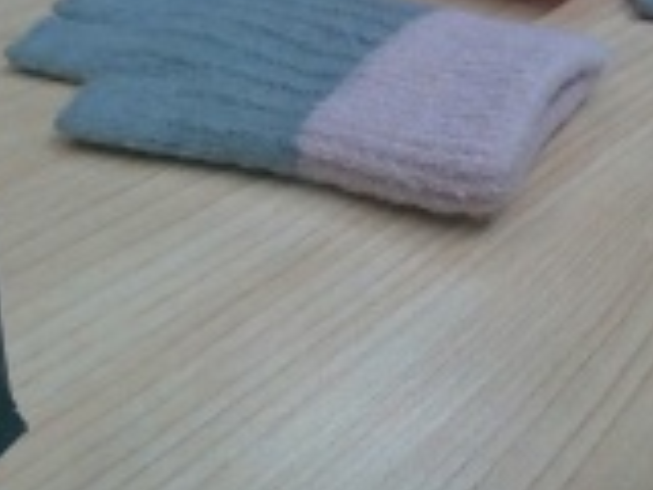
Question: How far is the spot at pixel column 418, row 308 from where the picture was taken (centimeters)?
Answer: 18.2 centimeters

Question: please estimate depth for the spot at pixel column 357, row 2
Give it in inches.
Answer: 10.4 inches

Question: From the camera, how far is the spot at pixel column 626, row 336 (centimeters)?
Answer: 17.4 centimeters

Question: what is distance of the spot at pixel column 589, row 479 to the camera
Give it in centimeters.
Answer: 14.9 centimeters

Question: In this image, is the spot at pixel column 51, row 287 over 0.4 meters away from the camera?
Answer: no

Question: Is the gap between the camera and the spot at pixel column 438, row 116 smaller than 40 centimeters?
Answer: yes

